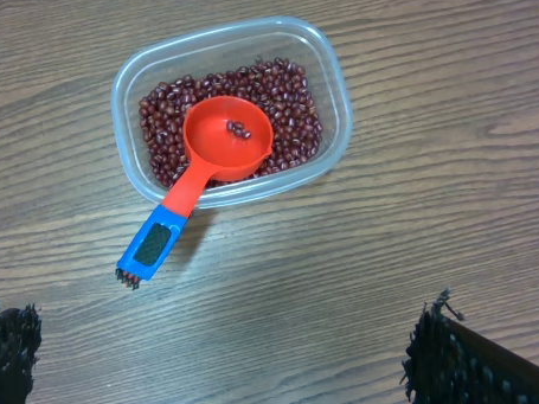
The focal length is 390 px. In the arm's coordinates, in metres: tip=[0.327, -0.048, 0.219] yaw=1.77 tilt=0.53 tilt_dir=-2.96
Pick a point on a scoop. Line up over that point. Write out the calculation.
Scoop: pixel (225, 155)
Where the gripper would land: (227, 259)
Gap right in the picture ~ -0.002 m
Gap up in the picture ~ 0.077 m
Picture right, in the arm's axes = (cos(yaw), sin(yaw)) = (cos(1.77), sin(1.77)) = (-0.198, 0.980)
Picture up, in the arm's axes = (-sin(yaw), cos(yaw)) = (-0.980, -0.198)
Move = gap right * picture right + gap up * picture up = -0.002 * (-0.198, 0.980) + 0.077 * (-0.980, -0.198) = (-0.075, -0.017) m
Target = tip + move = (0.327, -0.048) + (-0.075, -0.017) = (0.252, -0.065) m
Distance to move = sqrt((-0.075)**2 + (-0.017)**2) = 0.077 m
Lined up to begin with (within 0.02 m)? 0.077 >= 0.02, so no
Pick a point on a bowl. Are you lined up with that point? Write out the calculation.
Bowl: pixel (220, 49)
Where the gripper would land: (227, 259)
Gap right in the picture ~ -0.006 m
Gap up in the picture ~ 0.154 m
Picture right, in the arm's axes = (cos(yaw), sin(yaw)) = (cos(1.77), sin(1.77)) = (-0.198, 0.980)
Picture up, in the arm's axes = (-sin(yaw), cos(yaw)) = (-0.980, -0.198)
Move = gap right * picture right + gap up * picture up = -0.006 * (-0.198, 0.980) + 0.154 * (-0.980, -0.198) = (-0.150, -0.036) m
Target = tip + move = (0.327, -0.048) + (-0.150, -0.036) = (0.177, -0.084) m
Distance to move = sqrt((-0.150)**2 + (-0.036)**2) = 0.154 m
Lined up (within 0.02 m)? 0.154 >= 0.02, so no
